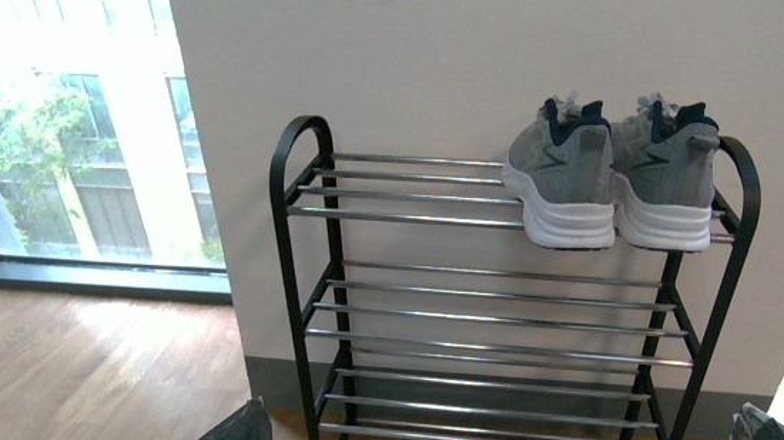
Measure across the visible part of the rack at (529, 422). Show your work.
True span ≈ 45.8 cm
Opposite edges: (289, 322), (716, 343)
Span in pixels = sqrt((716 - 289)^2 + (343 - 322)^2) = 428 px
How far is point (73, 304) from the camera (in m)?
1.368
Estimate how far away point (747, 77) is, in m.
0.621
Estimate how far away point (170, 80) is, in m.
1.153
